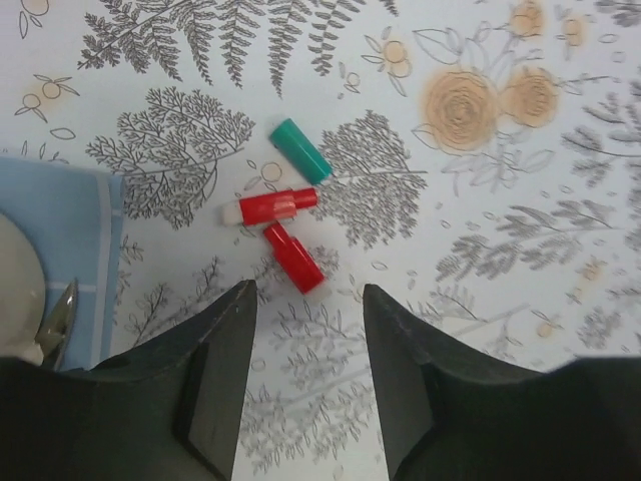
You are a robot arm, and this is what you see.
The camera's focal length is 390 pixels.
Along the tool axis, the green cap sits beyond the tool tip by 0.06m.
